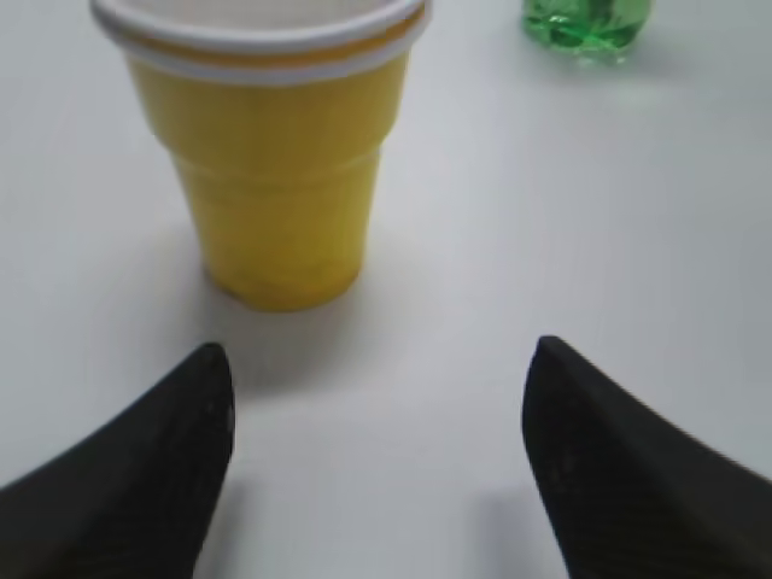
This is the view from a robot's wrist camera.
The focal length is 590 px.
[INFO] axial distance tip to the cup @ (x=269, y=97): 0.4 inches
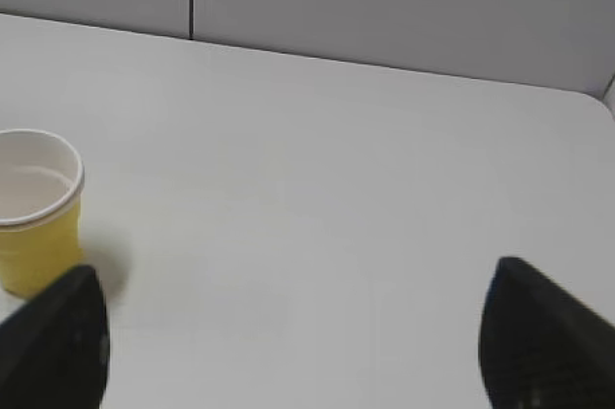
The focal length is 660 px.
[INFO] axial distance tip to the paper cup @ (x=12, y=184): 10.3 inches
